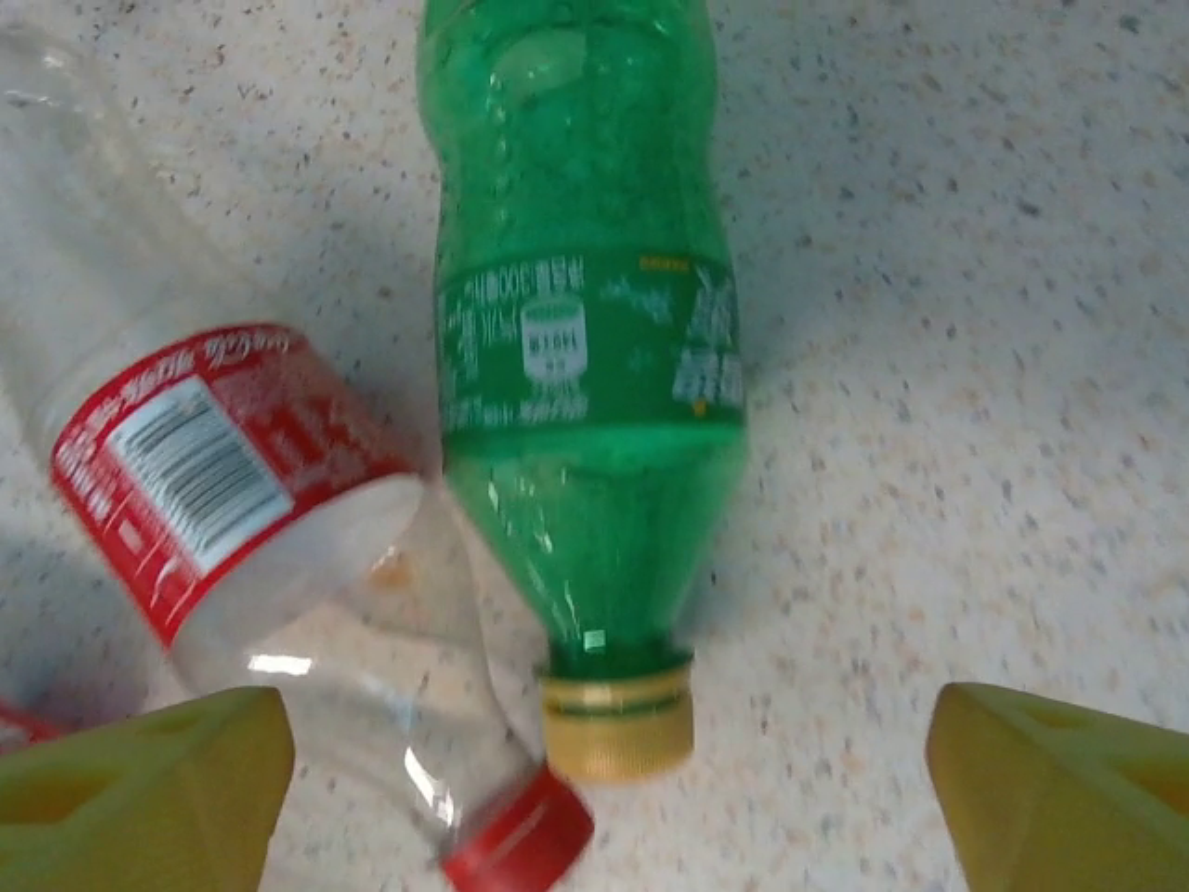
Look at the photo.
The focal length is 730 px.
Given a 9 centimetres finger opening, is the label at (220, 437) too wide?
No

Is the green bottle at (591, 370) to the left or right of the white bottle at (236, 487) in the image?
right

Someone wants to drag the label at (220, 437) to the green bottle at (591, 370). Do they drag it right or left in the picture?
right

